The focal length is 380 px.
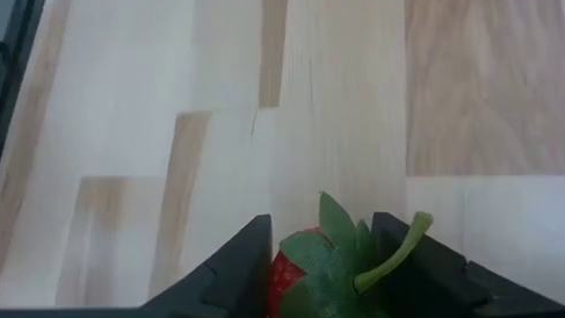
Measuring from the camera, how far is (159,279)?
133 mm

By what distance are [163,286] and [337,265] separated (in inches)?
2.92

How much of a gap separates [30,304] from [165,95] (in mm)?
100

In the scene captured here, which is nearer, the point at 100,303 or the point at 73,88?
the point at 100,303

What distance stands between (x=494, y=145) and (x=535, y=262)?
0.03 meters

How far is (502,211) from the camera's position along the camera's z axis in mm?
103

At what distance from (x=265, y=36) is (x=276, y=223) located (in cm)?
7.3

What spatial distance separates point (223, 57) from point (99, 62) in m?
0.07

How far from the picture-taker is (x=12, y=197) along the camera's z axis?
0.17m

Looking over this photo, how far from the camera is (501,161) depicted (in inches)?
4.20

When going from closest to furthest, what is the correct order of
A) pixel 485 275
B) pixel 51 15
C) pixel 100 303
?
1. pixel 485 275
2. pixel 100 303
3. pixel 51 15

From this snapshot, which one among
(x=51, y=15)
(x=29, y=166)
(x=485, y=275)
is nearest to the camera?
(x=485, y=275)

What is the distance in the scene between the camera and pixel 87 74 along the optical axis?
177 millimetres

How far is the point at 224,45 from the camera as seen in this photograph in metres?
0.15

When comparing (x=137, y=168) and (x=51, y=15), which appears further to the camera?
(x=51, y=15)

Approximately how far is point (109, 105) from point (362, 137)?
112mm

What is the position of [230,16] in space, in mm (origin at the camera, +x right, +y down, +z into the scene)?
(-22, -59, 157)

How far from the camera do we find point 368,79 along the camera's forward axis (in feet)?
0.42

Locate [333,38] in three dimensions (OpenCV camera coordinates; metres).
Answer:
(0.019, -0.044, 0.137)

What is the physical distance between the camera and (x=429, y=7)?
0.13 m

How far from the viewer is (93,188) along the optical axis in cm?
15.6

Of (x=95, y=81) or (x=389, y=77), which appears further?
(x=95, y=81)

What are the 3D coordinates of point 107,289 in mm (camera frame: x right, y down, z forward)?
(-65, 49, 140)
